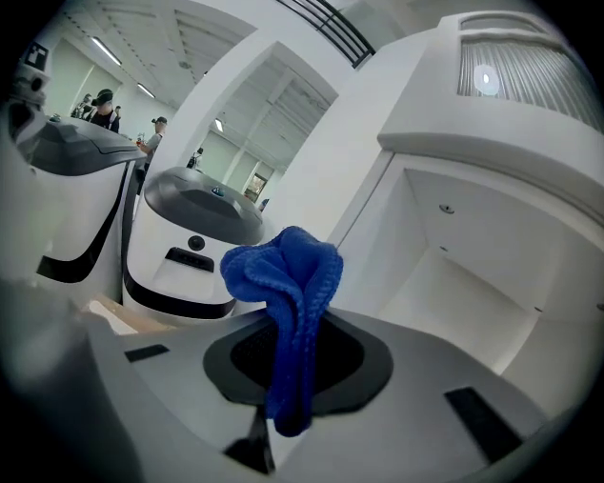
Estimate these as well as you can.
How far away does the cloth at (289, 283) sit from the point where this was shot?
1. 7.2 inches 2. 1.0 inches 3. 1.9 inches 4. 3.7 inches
4
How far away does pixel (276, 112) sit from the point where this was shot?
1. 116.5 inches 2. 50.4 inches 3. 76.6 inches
3
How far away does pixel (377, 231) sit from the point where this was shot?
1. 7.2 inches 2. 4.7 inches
2
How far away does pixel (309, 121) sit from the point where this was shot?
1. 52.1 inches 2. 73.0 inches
2
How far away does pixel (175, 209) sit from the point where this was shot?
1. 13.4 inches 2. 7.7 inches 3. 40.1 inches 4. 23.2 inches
1
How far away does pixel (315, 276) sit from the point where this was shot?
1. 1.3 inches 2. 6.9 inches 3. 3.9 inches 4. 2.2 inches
3
